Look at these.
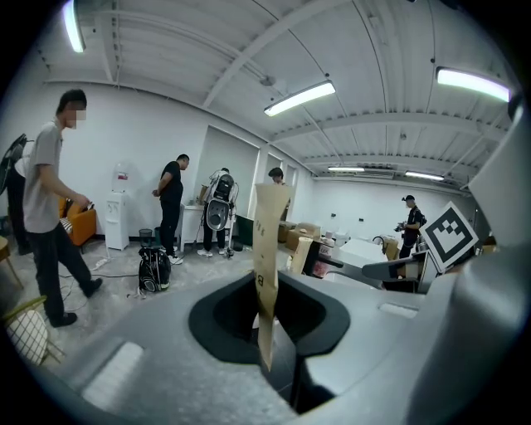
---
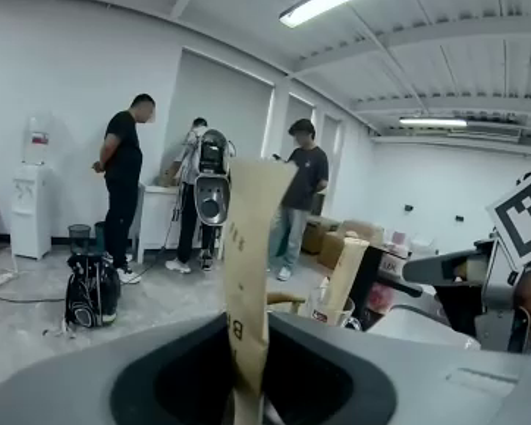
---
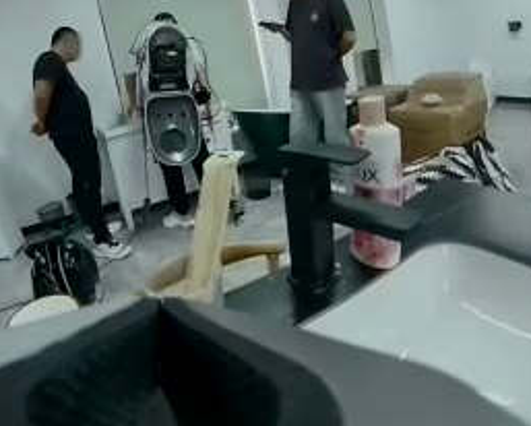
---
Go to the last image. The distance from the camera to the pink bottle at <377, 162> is thirty-seven centimetres.
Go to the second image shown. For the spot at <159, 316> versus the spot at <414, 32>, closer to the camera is the spot at <159, 316>.
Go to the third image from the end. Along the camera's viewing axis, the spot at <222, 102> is two hundred one centimetres out.
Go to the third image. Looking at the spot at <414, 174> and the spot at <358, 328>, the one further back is the spot at <414, 174>.
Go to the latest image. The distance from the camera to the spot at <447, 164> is one hundred thirty-seven centimetres.
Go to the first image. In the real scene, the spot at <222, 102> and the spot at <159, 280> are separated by three hundred eight centimetres, point to point.
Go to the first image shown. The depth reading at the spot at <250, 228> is two hundred seventy-three centimetres.
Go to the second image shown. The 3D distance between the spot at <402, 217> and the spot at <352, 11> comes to four hundred twenty centimetres.
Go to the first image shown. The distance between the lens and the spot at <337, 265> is forty-two centimetres.
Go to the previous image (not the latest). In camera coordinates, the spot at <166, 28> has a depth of two hundred one centimetres.
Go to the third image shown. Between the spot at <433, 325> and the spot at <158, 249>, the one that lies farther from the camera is the spot at <158, 249>.
